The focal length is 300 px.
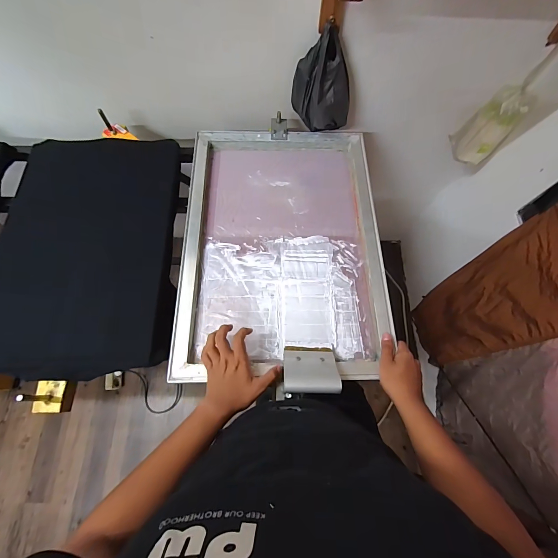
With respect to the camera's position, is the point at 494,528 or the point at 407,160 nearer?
the point at 494,528

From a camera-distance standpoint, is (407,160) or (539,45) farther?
(407,160)

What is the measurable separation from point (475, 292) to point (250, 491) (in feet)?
3.316

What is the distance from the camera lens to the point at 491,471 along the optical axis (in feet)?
2.966

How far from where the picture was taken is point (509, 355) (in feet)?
2.788

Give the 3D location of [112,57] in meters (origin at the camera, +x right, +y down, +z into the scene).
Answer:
(-0.457, -0.609, 0.835)

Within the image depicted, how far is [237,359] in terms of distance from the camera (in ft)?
1.855

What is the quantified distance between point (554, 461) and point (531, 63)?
38.06 inches

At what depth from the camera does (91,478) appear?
1.279 meters

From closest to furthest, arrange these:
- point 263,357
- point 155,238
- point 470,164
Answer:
point 263,357, point 155,238, point 470,164

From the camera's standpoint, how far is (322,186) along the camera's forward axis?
0.824 metres

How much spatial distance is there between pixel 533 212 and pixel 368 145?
663 millimetres

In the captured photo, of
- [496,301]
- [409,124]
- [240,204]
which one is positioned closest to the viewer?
[240,204]

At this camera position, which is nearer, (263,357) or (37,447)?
(263,357)

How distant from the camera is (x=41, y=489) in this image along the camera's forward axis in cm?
126.0

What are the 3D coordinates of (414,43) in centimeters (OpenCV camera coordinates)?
(42.7, -74.3, 96.0)

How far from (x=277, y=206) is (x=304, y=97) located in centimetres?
29.7

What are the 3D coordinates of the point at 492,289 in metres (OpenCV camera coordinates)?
(0.656, 0.033, 0.933)

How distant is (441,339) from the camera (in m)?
1.173

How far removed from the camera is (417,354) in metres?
1.455

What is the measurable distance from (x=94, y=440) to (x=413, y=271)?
1672mm

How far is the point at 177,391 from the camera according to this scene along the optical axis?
140.3 centimetres

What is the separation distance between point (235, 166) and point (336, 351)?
1.813 feet
